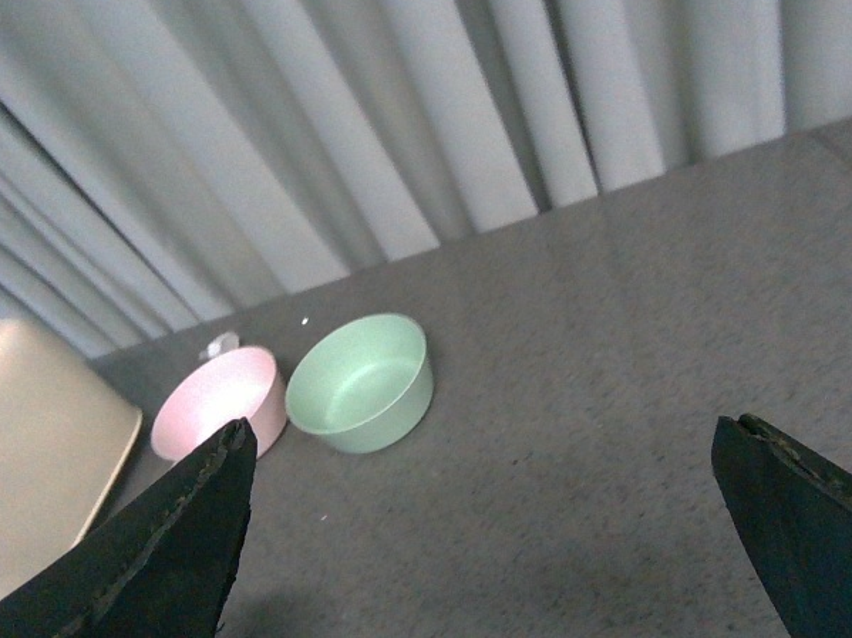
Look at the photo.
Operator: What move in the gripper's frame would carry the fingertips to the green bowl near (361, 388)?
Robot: left by 5.9cm; down by 23.2cm; forward by 30.3cm
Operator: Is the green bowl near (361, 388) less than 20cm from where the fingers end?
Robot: no
